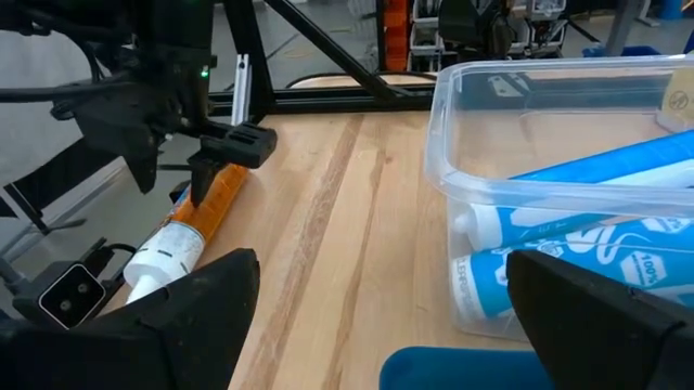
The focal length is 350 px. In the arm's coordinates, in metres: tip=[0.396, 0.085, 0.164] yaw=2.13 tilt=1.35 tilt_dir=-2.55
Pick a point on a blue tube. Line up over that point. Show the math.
Blue tube: at (654, 163)
Where the gripper would land: below the image
Offset right in the image ≈ 0.192 m
Offset up in the image ≈ 0.133 m
Image right, in the arm's axes = (cos(yaw), sin(yaw)) = (cos(2.13), sin(2.13)) = (-0.531, 0.848)
Image up, in the arm's axes = (-sin(yaw), cos(yaw)) = (-0.848, -0.531)
Move = offset right × image right + offset up × image up = 0.192 × (-0.531, 0.848) + 0.133 × (-0.848, -0.531) = (-0.215, 0.092) m
Target = tip + move = (0.396, 0.085) + (-0.215, 0.092) = (0.181, 0.177) m
Distance to move = √((-0.215)² + 0.092²) = 0.234 m
Lined up before moving (within 0.02 m)? 0.234 ≥ 0.02, so no
